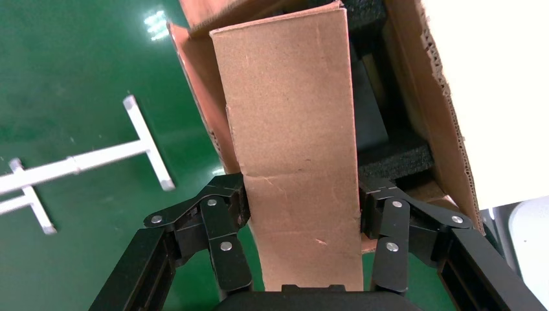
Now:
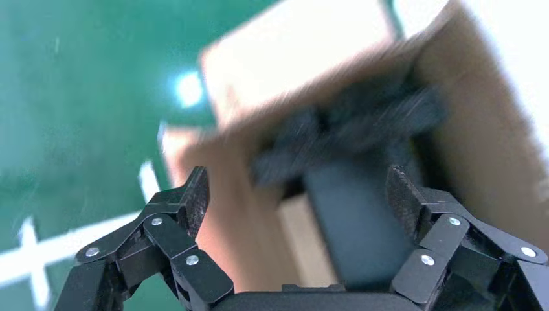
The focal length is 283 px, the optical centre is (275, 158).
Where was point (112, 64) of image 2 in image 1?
out of view
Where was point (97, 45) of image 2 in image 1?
out of view
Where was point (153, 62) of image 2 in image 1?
out of view
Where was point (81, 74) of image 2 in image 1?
out of view
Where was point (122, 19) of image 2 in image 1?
out of view
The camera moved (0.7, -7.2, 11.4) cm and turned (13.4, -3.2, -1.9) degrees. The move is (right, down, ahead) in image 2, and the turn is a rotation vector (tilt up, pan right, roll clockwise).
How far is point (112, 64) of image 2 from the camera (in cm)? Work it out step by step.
Same point in image 1: out of view, so can't triangulate
Depth by eye ≈ 52.4 cm
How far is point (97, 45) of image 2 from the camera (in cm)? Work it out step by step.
Same point in image 1: out of view, so can't triangulate
Depth by eye ≈ 52.8 cm
